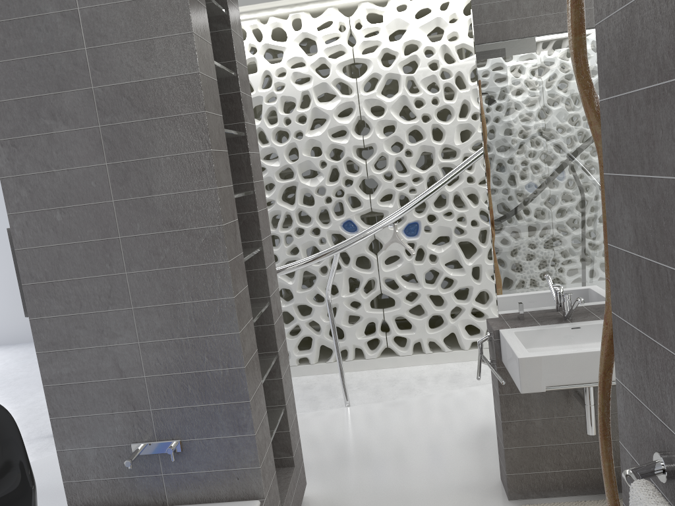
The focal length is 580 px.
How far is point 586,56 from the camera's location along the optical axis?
131 centimetres

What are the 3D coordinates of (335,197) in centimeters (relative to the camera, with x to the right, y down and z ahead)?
(-2, -47, 501)

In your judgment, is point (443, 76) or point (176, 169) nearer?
point (176, 169)

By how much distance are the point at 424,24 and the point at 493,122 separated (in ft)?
8.00

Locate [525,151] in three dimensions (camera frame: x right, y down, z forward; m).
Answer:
(0.86, -0.46, 2.66)

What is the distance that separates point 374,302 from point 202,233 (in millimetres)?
3442

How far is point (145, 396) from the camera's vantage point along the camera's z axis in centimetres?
222

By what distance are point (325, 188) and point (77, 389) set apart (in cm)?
312

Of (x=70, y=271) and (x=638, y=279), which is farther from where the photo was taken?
(x=70, y=271)

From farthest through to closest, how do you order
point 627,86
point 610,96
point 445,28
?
point 445,28 → point 610,96 → point 627,86

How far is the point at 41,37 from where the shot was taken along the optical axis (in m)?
2.04

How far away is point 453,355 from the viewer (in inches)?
202

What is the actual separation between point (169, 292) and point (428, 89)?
4.44m

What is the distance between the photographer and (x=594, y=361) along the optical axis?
2261 mm

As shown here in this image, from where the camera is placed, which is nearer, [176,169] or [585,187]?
[176,169]

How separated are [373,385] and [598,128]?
151 inches

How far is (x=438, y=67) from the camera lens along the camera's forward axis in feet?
15.8

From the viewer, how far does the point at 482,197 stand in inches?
194

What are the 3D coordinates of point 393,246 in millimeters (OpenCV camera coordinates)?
(480, -60, 5036)

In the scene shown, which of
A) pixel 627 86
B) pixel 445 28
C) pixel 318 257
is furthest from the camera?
pixel 445 28

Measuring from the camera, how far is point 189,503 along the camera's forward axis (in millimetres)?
2272

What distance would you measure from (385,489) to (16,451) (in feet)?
5.76

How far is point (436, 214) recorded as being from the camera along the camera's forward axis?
4961 mm
